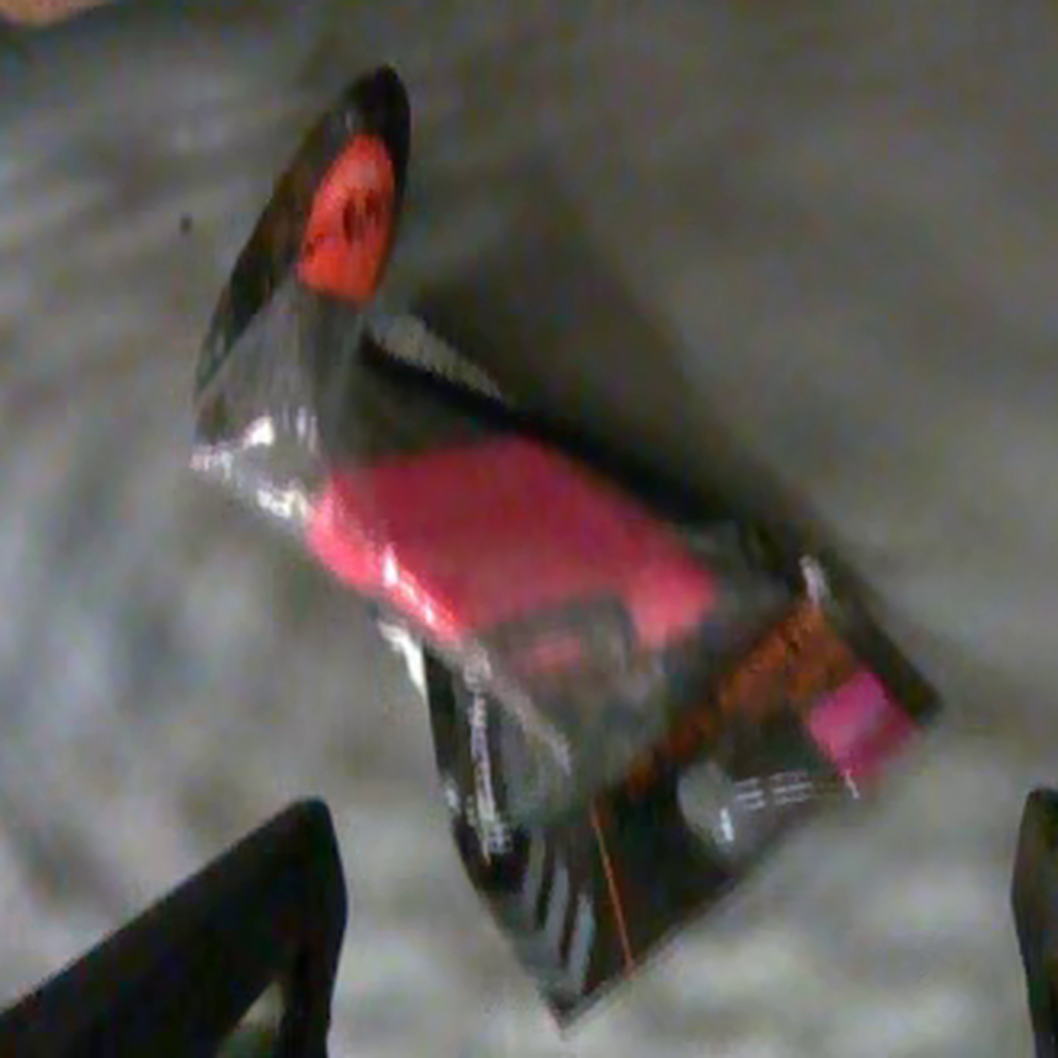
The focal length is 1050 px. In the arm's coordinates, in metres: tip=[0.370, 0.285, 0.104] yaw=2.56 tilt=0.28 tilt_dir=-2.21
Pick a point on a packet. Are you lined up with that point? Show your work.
Packet: pixel (678, 700)
Where the gripper would land: (670, 628)
Offset right in the image ≈ 0.001 m
Offset up in the image ≈ -0.014 m
Image right, in the arm's axes = (cos(yaw), sin(yaw)) = (cos(2.56), sin(2.56)) = (-0.836, 0.549)
Image up, in the arm's axes = (-sin(yaw), cos(yaw)) = (-0.549, -0.836)
Move = offset right × image right + offset up × image up = 0.001 × (-0.836, 0.549) + (-0.014) × (-0.549, -0.836) = (0.007, 0.012) m
Goal = tip + move = (0.370, 0.285) + (0.007, 0.012) = (0.377, 0.297) m
Length of the move = √(0.007² + 0.012²) = 0.014 m
Lined up (within 0.02 m)? 0.014 < 0.02, so yes
